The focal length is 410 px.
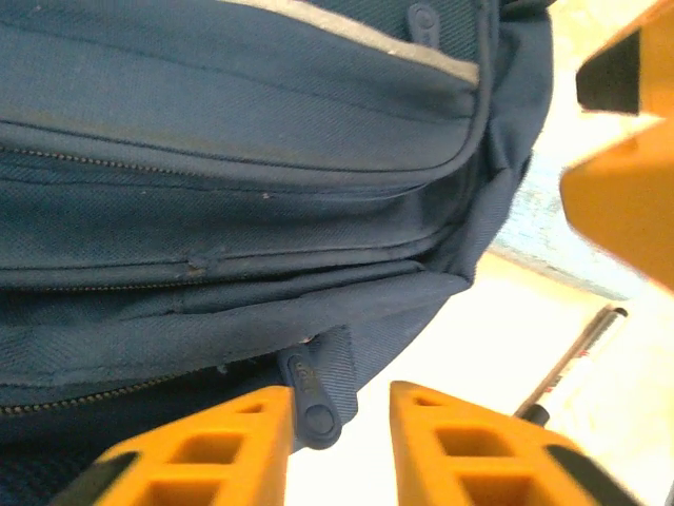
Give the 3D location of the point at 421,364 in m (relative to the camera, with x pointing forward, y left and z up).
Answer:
(0.211, -0.046, -0.058)

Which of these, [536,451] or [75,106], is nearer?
[536,451]

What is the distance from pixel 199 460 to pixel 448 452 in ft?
0.147

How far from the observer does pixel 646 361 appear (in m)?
0.284

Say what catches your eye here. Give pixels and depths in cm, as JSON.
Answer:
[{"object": "black pen", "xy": [574, 364], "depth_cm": 25.1}]

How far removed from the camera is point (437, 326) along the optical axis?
0.717ft

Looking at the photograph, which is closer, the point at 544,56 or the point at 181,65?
the point at 181,65

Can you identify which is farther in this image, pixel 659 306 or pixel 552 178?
pixel 659 306

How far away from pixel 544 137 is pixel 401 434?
26.5 cm

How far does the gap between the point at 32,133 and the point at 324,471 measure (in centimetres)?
16.7

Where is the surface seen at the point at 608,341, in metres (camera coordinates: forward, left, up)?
(0.268, -0.182, -0.060)

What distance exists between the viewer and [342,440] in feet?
0.616

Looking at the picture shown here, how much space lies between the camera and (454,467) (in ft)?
0.192

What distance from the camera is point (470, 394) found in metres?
0.219

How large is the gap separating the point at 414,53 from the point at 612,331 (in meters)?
0.232

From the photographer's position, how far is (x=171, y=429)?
71 millimetres

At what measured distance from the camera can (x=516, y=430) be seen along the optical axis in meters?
0.067

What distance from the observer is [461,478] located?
0.189 ft
